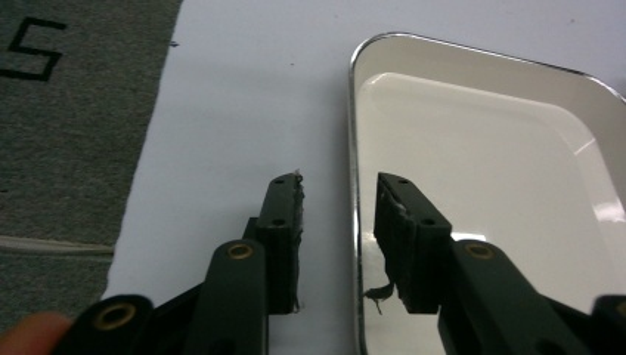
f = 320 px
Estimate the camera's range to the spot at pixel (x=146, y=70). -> ~878 mm
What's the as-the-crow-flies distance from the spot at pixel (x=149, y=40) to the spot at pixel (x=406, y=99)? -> ~989 mm
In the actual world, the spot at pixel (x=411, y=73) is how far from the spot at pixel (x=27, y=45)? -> ~1091 mm
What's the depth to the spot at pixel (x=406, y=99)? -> ~150 mm
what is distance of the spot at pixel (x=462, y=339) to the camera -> ~62 mm
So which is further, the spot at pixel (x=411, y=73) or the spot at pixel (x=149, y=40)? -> The spot at pixel (x=149, y=40)
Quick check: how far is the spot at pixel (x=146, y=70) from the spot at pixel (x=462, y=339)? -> ~1004 mm
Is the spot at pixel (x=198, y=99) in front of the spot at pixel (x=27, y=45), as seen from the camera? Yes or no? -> Yes
